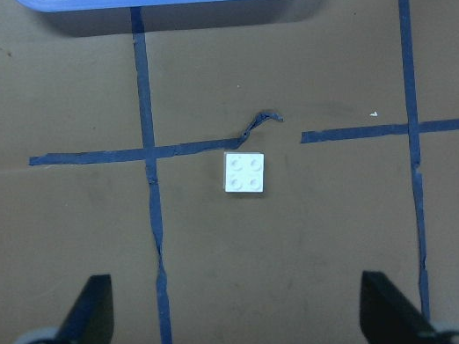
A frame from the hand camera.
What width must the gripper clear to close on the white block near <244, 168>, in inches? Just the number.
1.3
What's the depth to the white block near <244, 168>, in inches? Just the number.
13.4
